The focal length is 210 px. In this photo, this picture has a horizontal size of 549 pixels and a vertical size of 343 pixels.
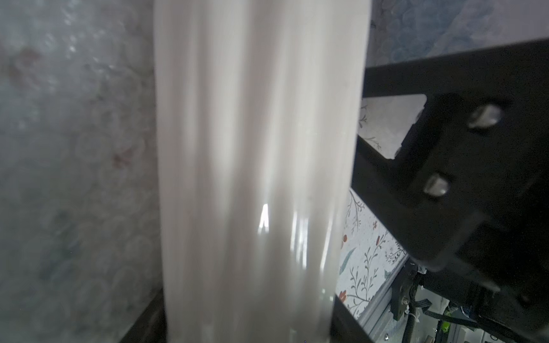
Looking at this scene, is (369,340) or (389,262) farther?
(389,262)

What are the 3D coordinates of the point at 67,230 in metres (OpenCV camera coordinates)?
(-0.064, 0.017, 0.059)

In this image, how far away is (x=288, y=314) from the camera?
0.207ft

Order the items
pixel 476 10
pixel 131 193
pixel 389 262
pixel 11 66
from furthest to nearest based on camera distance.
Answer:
1. pixel 389 262
2. pixel 476 10
3. pixel 131 193
4. pixel 11 66

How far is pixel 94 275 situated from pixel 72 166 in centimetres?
3.5

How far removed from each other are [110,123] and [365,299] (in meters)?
0.299

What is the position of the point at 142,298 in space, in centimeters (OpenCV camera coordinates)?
(-5.1, 4.6, 7.7)

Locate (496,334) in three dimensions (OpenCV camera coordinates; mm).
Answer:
(276, 192, 301)

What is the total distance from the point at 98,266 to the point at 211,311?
0.140ft

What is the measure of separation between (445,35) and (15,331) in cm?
22.3

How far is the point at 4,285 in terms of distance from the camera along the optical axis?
51 mm

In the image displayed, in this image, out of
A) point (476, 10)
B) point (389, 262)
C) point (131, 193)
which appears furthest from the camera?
point (389, 262)

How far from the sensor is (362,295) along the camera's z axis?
25.6 centimetres

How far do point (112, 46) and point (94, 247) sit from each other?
61mm

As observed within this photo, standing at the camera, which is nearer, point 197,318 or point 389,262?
point 197,318

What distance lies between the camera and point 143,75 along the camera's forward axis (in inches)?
2.63

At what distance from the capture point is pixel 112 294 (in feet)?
0.229

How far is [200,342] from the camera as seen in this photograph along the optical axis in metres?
0.059

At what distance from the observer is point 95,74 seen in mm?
58

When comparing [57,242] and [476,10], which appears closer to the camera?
[57,242]

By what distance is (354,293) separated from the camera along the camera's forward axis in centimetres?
24.0

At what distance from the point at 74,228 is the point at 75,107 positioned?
1.37 inches

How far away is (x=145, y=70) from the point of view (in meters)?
0.067
